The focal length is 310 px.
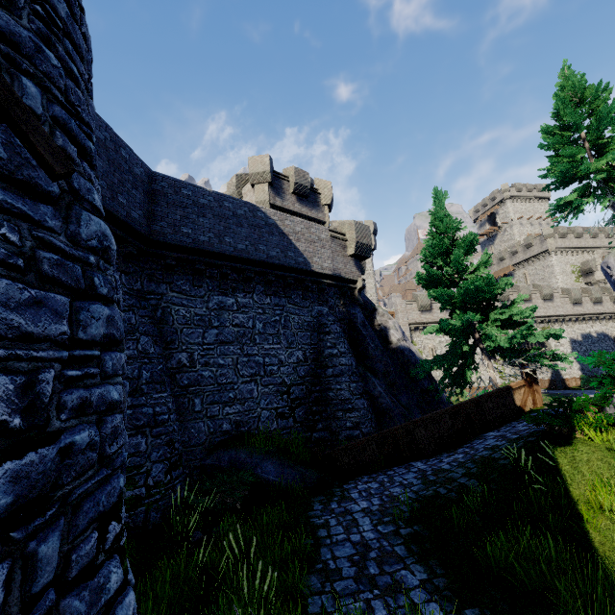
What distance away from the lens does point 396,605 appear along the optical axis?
170 inches

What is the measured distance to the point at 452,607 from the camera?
421cm

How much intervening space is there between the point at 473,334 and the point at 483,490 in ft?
28.1

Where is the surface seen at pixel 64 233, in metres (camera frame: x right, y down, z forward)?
(-2.43, -0.75, 3.08)

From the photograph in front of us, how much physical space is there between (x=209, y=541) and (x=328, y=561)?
2636 millimetres

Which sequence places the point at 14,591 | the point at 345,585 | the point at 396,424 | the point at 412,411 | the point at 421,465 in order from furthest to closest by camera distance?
the point at 412,411 → the point at 396,424 → the point at 421,465 → the point at 345,585 → the point at 14,591

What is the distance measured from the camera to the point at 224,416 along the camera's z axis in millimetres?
10766

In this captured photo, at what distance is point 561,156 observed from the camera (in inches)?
753

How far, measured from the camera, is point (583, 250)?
4931cm

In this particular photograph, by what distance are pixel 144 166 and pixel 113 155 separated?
1.48 metres

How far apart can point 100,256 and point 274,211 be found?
10673 millimetres

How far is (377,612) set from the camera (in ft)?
13.9

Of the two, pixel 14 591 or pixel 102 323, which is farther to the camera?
pixel 102 323

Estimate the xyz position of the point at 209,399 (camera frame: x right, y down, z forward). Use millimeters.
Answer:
(-3355, 3157, 10578)

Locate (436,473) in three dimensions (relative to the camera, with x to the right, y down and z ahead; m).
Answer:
(3.61, 4.63, 8.59)

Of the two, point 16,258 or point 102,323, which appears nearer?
point 16,258

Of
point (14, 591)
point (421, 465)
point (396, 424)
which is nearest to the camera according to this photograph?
point (14, 591)

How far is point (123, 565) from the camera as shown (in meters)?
3.53

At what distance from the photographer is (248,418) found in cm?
1130

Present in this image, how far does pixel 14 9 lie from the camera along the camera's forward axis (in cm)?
324

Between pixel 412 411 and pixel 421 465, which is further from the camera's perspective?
pixel 412 411

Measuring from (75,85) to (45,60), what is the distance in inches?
26.5

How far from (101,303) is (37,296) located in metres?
1.04
